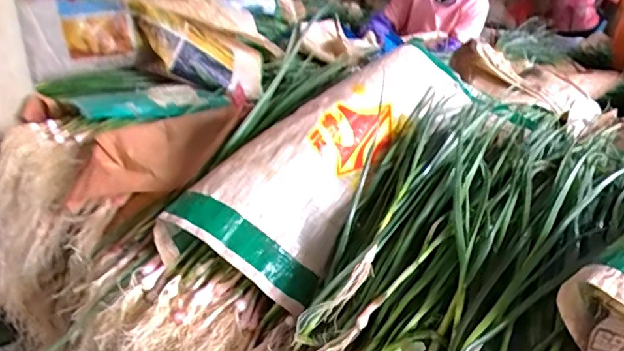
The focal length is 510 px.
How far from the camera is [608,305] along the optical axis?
380mm

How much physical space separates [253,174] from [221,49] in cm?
48.8

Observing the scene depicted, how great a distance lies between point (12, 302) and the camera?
810mm

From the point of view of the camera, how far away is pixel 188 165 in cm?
73.0

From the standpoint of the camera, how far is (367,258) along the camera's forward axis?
526 millimetres

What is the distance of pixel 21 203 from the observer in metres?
0.769

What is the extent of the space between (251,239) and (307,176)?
10.9cm

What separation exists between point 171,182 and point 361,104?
0.958 ft

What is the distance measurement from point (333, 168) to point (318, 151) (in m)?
0.029

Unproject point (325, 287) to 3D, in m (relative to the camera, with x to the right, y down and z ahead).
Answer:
(0.014, 0.115, 0.519)

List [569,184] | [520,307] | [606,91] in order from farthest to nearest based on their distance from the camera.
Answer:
1. [606,91]
2. [569,184]
3. [520,307]

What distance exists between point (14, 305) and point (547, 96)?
42.43 inches

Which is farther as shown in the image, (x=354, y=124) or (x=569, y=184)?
(x=354, y=124)

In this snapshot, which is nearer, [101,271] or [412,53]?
[101,271]

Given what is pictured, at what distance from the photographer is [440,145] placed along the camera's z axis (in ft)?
2.082

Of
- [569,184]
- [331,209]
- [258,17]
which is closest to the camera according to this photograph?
[569,184]

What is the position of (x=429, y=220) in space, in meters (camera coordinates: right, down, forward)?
(0.128, 0.049, 0.550)

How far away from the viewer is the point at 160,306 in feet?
1.845

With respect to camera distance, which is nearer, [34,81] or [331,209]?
[331,209]

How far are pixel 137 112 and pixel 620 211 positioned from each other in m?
0.750

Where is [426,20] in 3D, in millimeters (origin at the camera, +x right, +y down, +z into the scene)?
(483, -654, 2137)

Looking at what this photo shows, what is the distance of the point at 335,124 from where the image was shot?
2.148 feet

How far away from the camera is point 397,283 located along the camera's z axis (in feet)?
1.640
